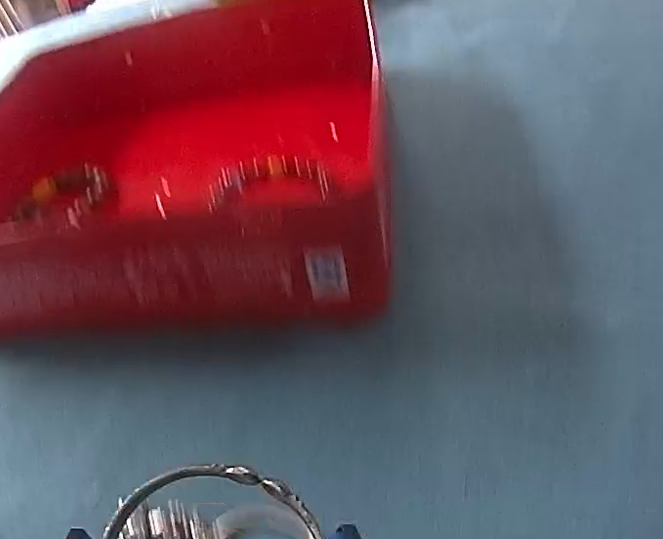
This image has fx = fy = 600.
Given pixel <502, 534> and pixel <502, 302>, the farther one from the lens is pixel <502, 302>.
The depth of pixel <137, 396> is 23.8 cm.
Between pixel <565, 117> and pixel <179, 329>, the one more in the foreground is pixel <179, 329>.
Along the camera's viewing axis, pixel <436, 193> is 30.3 cm out.
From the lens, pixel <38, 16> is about 207.0 cm away.
